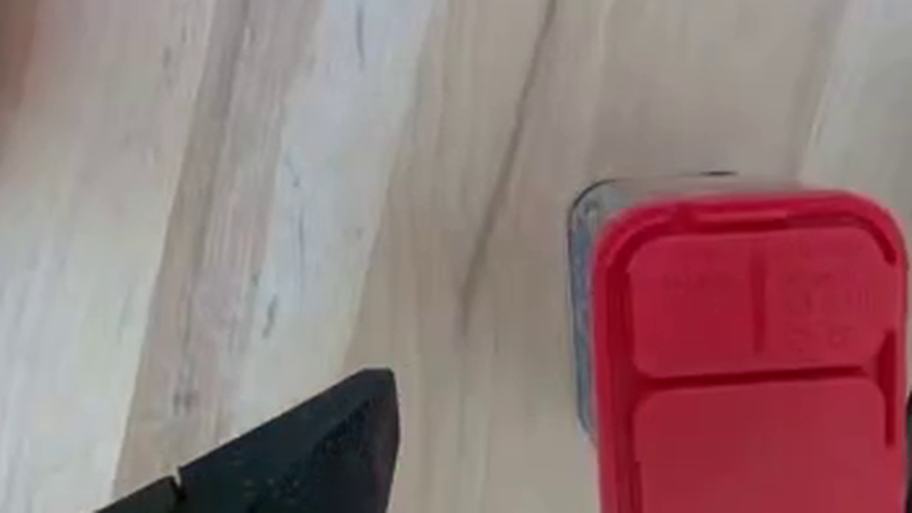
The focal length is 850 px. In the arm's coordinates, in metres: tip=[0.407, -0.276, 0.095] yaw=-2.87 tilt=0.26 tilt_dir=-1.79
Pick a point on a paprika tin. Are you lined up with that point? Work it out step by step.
Paprika tin: at (746, 397)
Spot straight below the gripper: (636, 365)
Gap right in the image ≈ 0.017 m
Gap up in the image ≈ -0.005 m
Image right, in the arm's axes = (cos(yaw), sin(yaw)) = (cos(-2.87), sin(-2.87)) = (-0.963, -0.268)
Image up, in the arm's axes = (-sin(yaw), cos(yaw)) = (0.268, -0.963)
Move = gap right · image right + gap up · image up = 0.017 · (-0.963, -0.268) + (-0.005) · (0.268, -0.963) = (-0.018, 0.000) m
Goal = tip + move = (0.407, -0.276) + (-0.018, 0.000) = (0.389, -0.276) m
Distance to move = √((-0.018)² + 0.000²) = 0.018 m
Lined up (within 0.02 m)? 0.018 < 0.02, so yes
